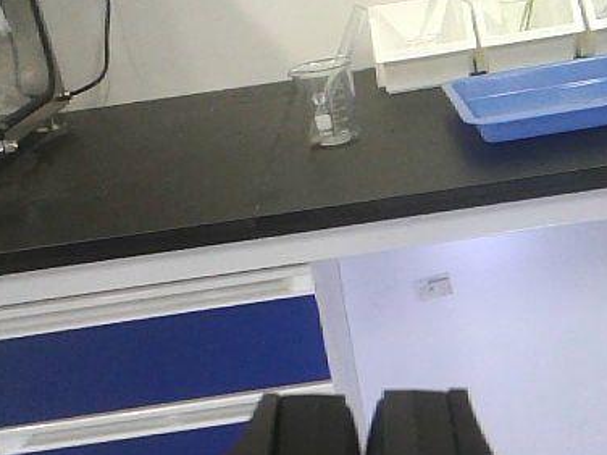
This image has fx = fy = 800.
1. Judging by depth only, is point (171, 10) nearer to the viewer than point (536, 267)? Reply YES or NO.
NO
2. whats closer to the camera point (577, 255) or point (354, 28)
Comparing point (577, 255) with point (354, 28), the nearer to the camera is point (577, 255).
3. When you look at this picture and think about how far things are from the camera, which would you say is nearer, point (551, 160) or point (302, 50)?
Looking at point (551, 160) and point (302, 50), the camera sits closer to point (551, 160).
